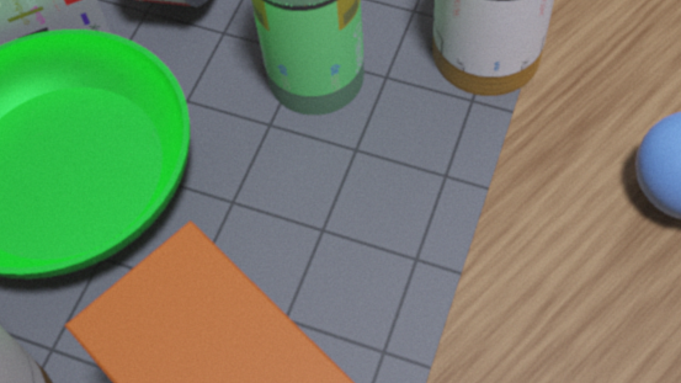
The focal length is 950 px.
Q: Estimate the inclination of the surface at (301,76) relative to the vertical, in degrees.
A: 0
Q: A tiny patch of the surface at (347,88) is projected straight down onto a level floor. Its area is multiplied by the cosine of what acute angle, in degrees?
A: 90
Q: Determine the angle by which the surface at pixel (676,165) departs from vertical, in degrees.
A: 47
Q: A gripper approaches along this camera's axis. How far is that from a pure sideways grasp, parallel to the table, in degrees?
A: 62
